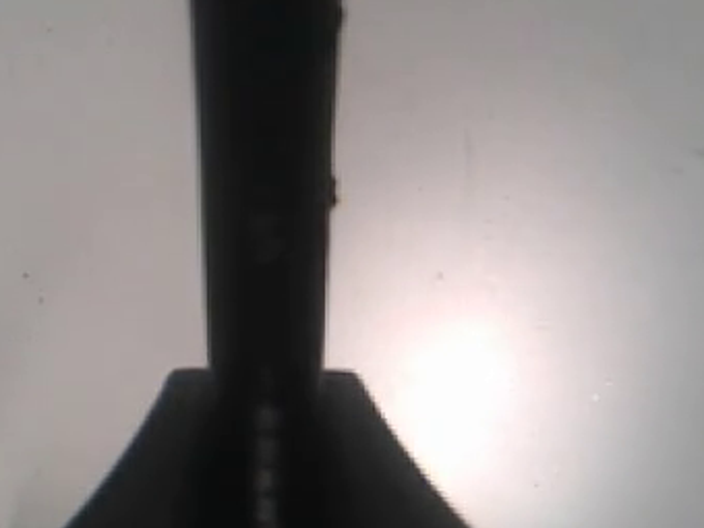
[request] From the camera, how far is pixel (x=319, y=402) (cm)? Leave out the unit.
[reply] 10.3
[request] Guess how far pixel (x=348, y=56) is from the lens. Measure in cm. Leave out the unit.
[reply] 16.8
[request] Taking depth into account, what's the distance between pixel (x=593, y=270) and pixel (x=114, y=330) (cm)? Leave out the unit.
[reply] 17.4
[request] I want to know how far pixel (x=90, y=400) is from the camera. Measure in cm. Leave out the unit.
[reply] 39.1
[request] In this image, is pixel (x=593, y=270) over 40cm away from the camera? Return a boolean.
[reply] false
